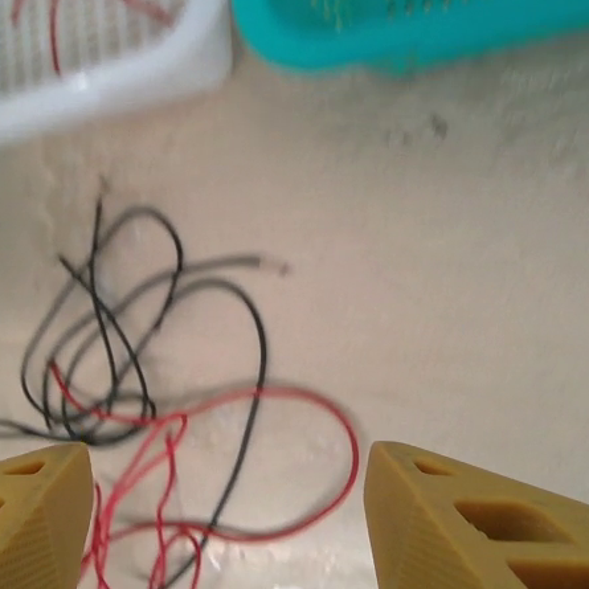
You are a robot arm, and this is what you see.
Along the line the hand is pointing, how far ahead of the fingertips does the white basket @ x=136, y=65 lie? Report lengths in inches. Round it. Leave out the unit.
6
aim check on the white basket @ x=136, y=65, tolerance 1 inch
No.
